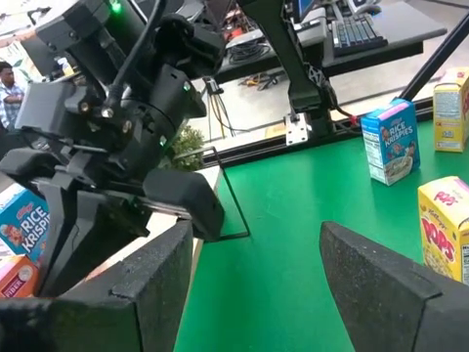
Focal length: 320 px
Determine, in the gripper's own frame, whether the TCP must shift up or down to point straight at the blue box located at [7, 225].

Move down.

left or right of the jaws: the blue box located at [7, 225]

My answer: left.

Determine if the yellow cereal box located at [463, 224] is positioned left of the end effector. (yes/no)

no

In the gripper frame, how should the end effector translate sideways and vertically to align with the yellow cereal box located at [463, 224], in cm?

Move 19.9 cm right and 7.8 cm down.

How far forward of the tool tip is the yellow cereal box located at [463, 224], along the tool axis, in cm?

About 15.3 cm.

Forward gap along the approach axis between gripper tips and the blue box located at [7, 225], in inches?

The blue box located at [7, 225]: 6.5 in.

